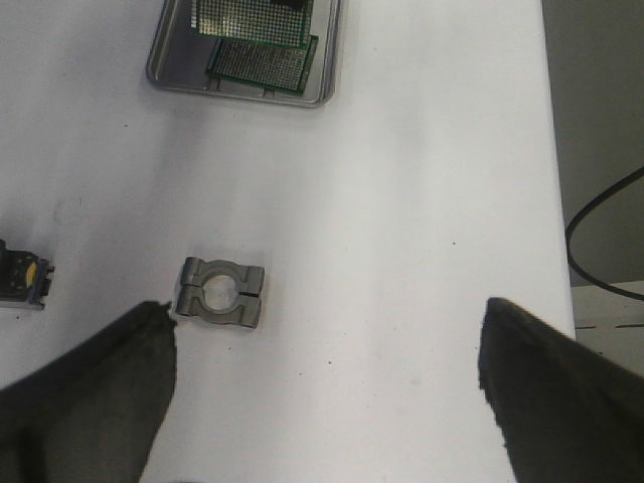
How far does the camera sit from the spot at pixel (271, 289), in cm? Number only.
33.1
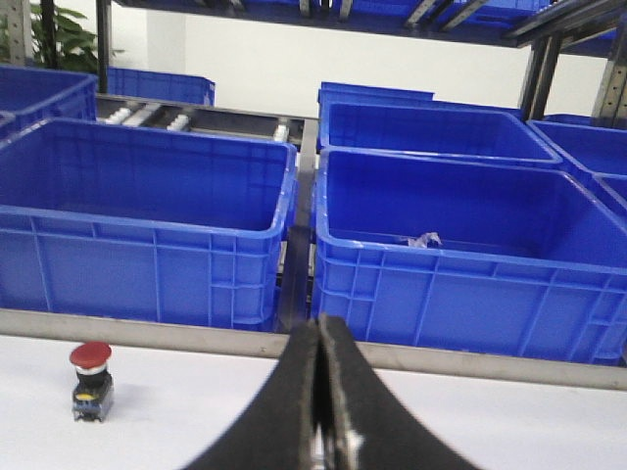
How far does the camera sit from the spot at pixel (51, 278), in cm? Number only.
59.2
